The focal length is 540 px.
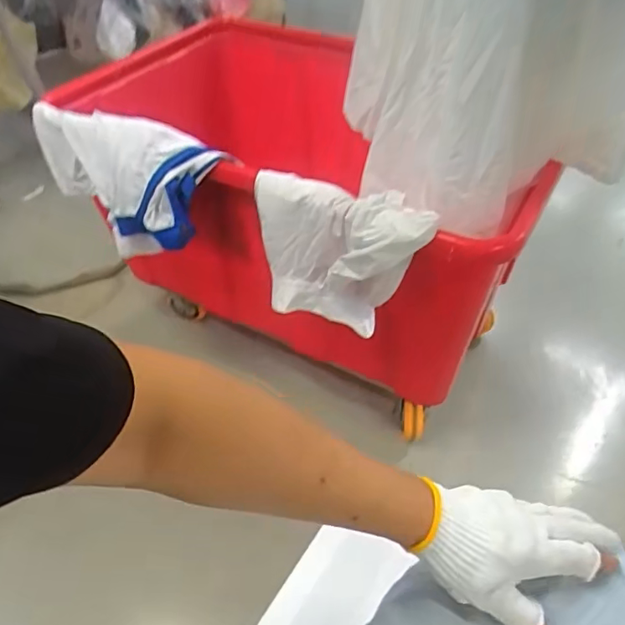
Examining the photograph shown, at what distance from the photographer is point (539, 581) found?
45.0 centimetres

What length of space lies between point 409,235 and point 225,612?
1011 mm

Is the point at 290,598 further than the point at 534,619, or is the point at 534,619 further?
the point at 290,598

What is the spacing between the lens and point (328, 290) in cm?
119.0

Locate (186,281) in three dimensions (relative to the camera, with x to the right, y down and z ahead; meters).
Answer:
(-0.378, -0.092, 1.610)

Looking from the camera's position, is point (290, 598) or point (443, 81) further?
point (443, 81)

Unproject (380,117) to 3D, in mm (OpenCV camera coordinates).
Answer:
(145, -413, 1138)

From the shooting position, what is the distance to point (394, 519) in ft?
1.303

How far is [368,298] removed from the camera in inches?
44.37

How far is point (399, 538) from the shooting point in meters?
0.408

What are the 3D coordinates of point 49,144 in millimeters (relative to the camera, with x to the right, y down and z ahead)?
(-685, -437, 1397)

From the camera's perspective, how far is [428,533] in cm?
39.9

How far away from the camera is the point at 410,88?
1064mm

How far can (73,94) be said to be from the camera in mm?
1763

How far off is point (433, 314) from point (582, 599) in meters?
0.846

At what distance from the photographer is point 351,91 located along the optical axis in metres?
1.225

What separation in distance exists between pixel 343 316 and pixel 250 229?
29.9cm

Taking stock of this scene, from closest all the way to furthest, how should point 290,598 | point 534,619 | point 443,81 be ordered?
point 534,619, point 290,598, point 443,81

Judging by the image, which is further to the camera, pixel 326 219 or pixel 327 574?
pixel 326 219

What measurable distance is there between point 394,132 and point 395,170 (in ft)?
0.302

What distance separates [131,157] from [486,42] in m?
0.805

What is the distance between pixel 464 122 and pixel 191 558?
1166mm

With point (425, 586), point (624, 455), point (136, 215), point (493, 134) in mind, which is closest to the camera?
point (425, 586)
